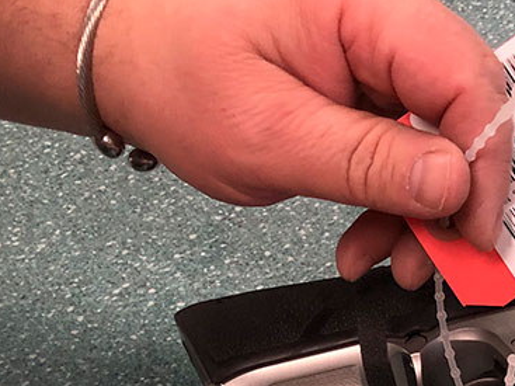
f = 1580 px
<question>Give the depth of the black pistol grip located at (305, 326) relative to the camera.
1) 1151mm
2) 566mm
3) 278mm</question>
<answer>2</answer>
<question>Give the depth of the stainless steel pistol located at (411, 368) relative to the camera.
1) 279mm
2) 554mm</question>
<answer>2</answer>
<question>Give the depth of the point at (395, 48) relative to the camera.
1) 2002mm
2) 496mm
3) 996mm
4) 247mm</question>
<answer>2</answer>
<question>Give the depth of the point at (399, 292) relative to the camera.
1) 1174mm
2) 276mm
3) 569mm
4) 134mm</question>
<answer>3</answer>
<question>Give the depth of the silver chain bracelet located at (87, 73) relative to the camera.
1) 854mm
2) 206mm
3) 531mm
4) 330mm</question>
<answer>3</answer>
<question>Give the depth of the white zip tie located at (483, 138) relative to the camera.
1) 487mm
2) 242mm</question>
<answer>1</answer>
